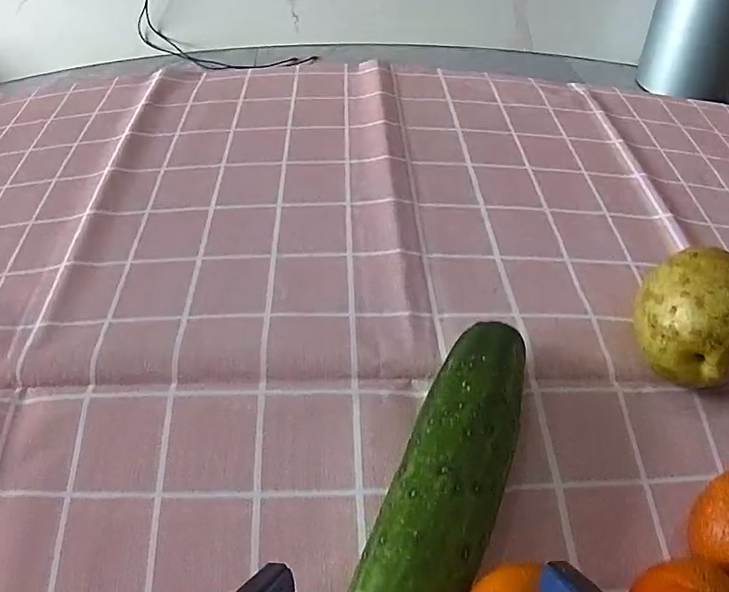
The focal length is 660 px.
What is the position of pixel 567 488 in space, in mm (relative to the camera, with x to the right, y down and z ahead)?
(80, 74, 244)

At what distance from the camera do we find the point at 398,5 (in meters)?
1.560

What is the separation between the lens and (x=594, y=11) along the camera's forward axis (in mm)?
1575

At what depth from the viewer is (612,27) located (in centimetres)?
160.3

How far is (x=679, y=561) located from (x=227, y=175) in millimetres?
328

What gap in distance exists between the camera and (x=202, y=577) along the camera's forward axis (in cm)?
21.3

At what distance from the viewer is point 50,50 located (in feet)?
4.963

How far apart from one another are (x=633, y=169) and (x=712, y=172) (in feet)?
0.248

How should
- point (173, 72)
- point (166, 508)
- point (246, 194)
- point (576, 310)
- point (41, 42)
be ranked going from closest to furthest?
point (166, 508) → point (576, 310) → point (246, 194) → point (173, 72) → point (41, 42)

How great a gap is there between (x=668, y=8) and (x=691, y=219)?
1334 millimetres

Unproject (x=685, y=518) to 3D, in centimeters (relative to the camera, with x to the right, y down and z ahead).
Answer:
(13.0, 8.6, 23.3)

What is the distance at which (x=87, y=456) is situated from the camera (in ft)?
0.818

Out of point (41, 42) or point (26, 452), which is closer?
point (26, 452)

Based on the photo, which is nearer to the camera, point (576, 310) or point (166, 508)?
point (166, 508)

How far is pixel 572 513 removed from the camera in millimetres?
235

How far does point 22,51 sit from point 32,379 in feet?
5.245

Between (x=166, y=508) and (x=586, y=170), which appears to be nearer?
(x=166, y=508)

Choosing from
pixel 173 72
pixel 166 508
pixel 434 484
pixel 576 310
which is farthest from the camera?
pixel 173 72

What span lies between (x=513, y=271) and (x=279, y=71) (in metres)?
0.292

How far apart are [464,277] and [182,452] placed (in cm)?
16.4

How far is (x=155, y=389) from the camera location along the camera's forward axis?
27.4 cm

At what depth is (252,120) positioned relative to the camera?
45.4cm

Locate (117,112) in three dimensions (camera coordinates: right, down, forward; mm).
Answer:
(-189, -147, 473)
